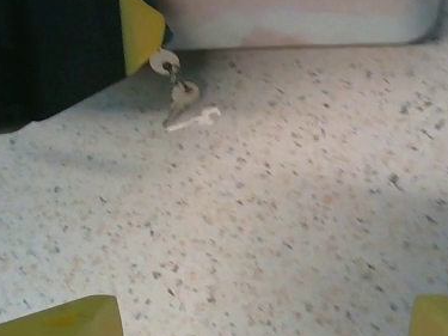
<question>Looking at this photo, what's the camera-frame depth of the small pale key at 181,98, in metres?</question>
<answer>0.25 m.</answer>
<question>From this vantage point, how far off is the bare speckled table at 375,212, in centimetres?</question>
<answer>17 cm, roughly.</answer>
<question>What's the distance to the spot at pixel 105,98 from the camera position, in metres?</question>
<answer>Somewhere near 0.29 m.</answer>
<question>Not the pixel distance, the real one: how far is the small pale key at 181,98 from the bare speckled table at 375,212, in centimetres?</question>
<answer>I'd say 12 cm.</answer>
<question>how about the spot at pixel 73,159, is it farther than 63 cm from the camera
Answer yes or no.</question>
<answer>no</answer>
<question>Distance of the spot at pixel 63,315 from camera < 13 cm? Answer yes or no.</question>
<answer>yes</answer>
